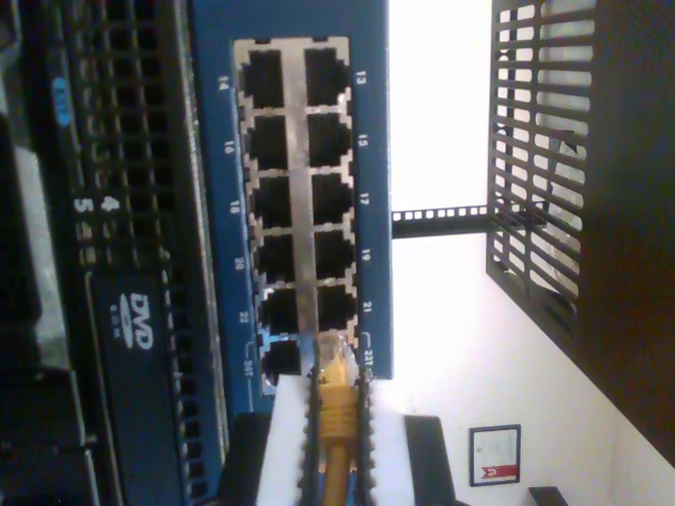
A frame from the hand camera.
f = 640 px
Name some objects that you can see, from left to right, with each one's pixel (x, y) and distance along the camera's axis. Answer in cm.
- blue network switch: [248, 54], 14.2 cm
- black metal rack rail: [464, 219], 90.9 cm
- framed certificate: [495, 451], 310.8 cm
- black vented rack shelf: [577, 219], 39.9 cm

